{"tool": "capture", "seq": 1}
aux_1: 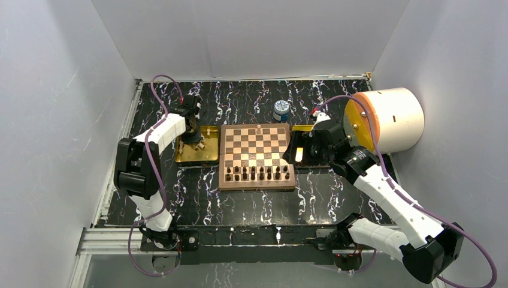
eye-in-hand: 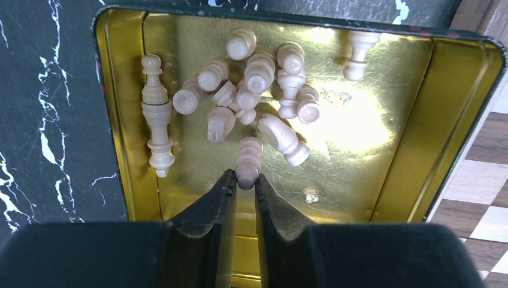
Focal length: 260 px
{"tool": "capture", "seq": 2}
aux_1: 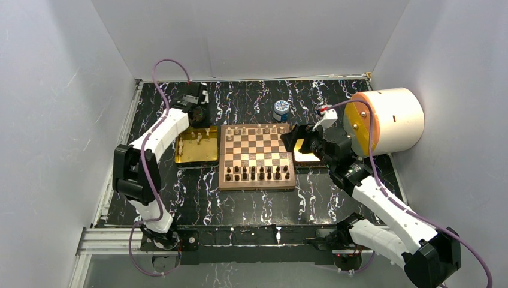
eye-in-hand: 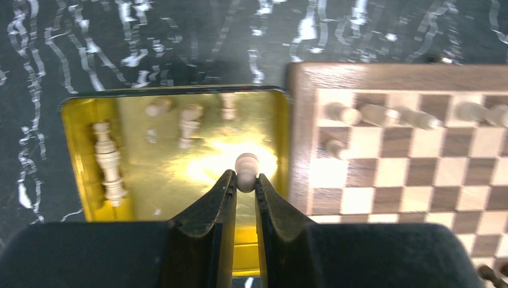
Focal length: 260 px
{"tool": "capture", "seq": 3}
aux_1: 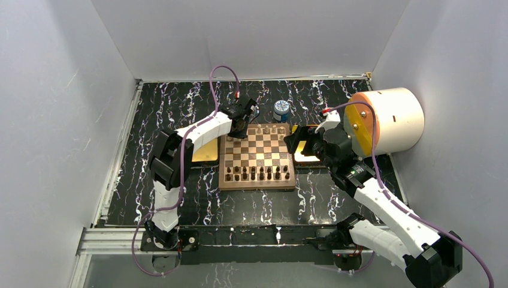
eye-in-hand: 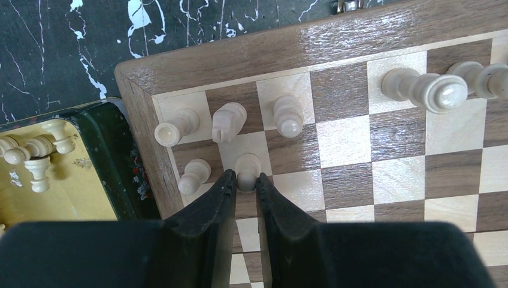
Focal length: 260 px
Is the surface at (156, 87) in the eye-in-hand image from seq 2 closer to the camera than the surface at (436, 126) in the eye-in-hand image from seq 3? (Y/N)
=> N.
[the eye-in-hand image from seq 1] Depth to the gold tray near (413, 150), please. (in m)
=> 0.156
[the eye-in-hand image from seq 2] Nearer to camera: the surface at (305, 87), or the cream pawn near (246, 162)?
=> cream pawn near (246, 162)
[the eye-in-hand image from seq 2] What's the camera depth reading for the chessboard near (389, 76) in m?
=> 0.223
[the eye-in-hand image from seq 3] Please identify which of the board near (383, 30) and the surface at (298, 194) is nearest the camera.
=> board near (383, 30)
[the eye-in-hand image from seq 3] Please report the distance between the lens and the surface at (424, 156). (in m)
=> 0.152
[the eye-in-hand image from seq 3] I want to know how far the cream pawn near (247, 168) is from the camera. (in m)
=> 0.146
